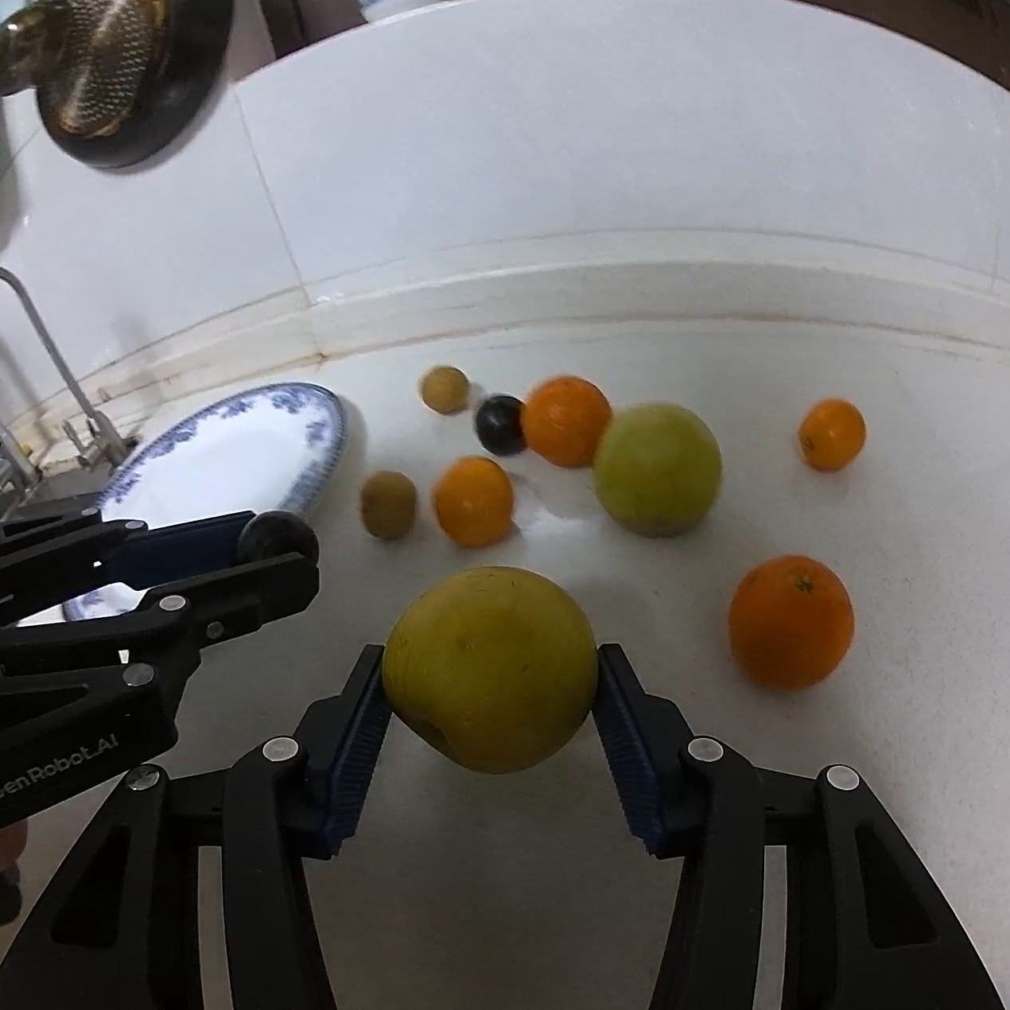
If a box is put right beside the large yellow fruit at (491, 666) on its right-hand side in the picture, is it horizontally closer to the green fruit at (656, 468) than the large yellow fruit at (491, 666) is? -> yes
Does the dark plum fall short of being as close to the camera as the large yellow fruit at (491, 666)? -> yes
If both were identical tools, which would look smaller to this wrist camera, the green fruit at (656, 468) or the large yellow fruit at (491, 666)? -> the green fruit
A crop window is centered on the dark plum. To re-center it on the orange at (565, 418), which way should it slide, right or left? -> right
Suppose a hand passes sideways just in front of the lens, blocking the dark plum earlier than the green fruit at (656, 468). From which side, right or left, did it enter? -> left
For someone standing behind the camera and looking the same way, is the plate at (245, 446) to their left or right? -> left
